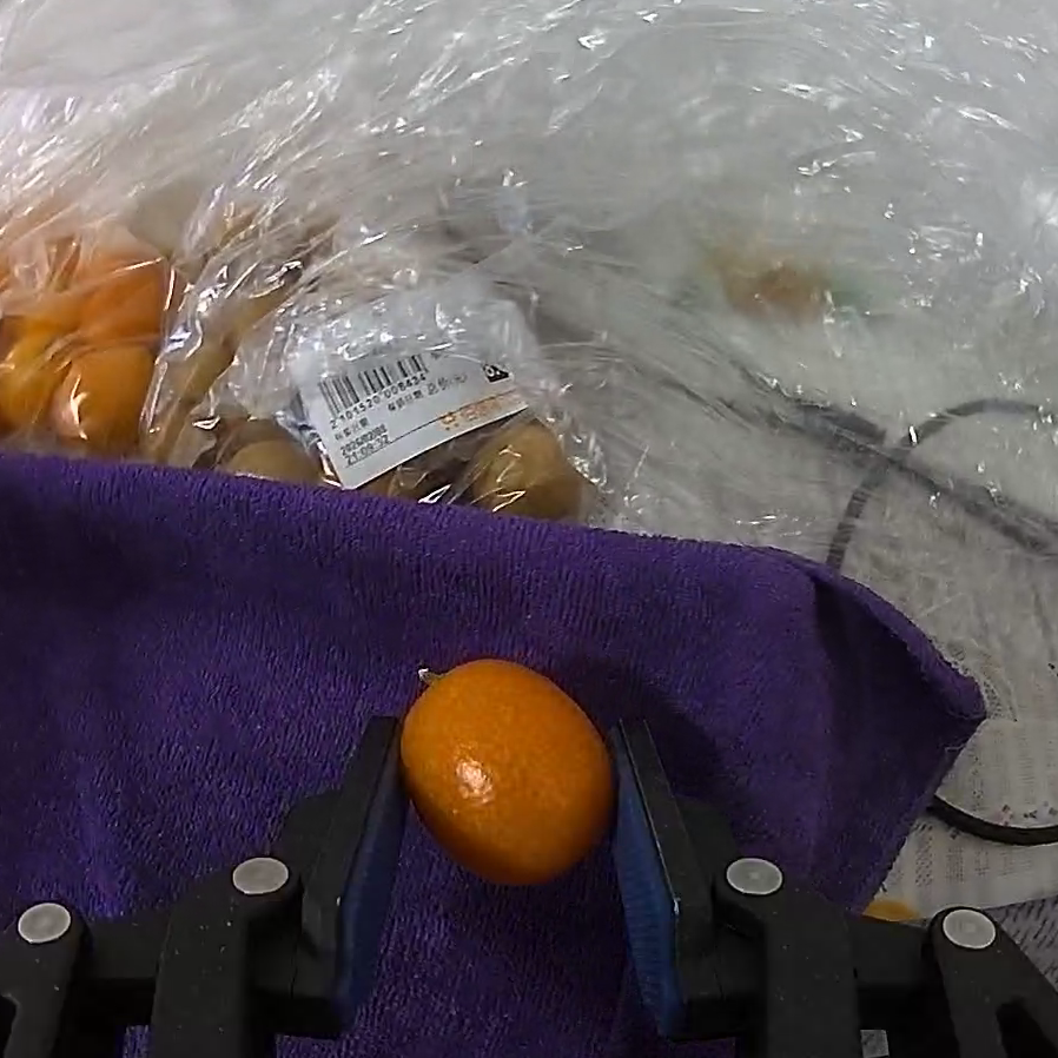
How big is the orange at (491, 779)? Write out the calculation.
True size ≈ 2.9 cm
Edges: (429, 830), (579, 709)
Size in the image = √((579 - 429)² + (830 - 709)²) = 193 px
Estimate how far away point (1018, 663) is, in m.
0.147
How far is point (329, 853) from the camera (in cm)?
8.0
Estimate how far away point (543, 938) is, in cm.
11.9
